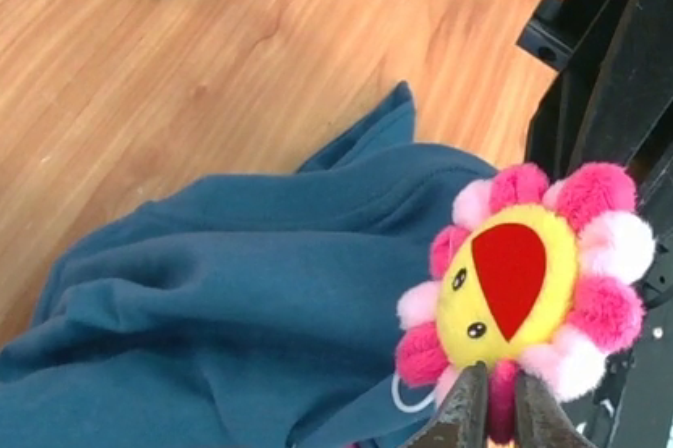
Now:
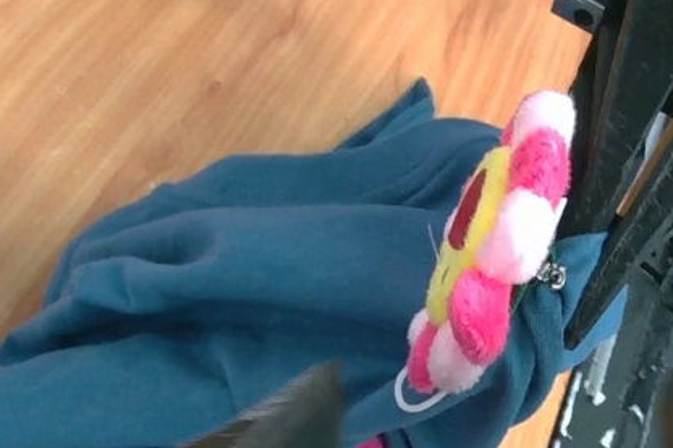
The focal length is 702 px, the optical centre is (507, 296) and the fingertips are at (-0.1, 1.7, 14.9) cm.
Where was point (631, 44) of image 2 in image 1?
[598, 118]
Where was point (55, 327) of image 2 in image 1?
[49, 345]
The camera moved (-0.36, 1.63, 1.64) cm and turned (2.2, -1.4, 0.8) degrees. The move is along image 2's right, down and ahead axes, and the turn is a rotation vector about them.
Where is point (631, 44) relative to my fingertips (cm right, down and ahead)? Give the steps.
Same point in image 1: (598, 118)
Lens distortion: small
Corrected for the turn = (598, 118) rotated by (-2.2, 1.4, -0.8) degrees = (612, 145)
Parallax in y = 145 - 44 = 101 px
Pixels from centre = 145 - 296 = -151 px
Depth = (focal length · move down - pixels from centre · move ahead) / parallax = (702 · 1.63 - (-151) · 1.64) / 101 = (1144.26 - (-247.64)) / 101 = 1391.9 / 101 = 13.8 cm
Right of the camera = (x - centre x) · depth / focal length = (631 - 507) · 13.8 / 702 = 2.4 cm
Down from the camera = (y - centre y) · depth / focal length = (44 - 296) · 13.8 / 702 = -5.0 cm
From the fingertips = (right, down, depth) - fingertips = (2.4, -5.0, 13.8) - (-0.1, 1.7, 14.9) = (2.5, -6.7, -1.1) cm
Between the fingers? no
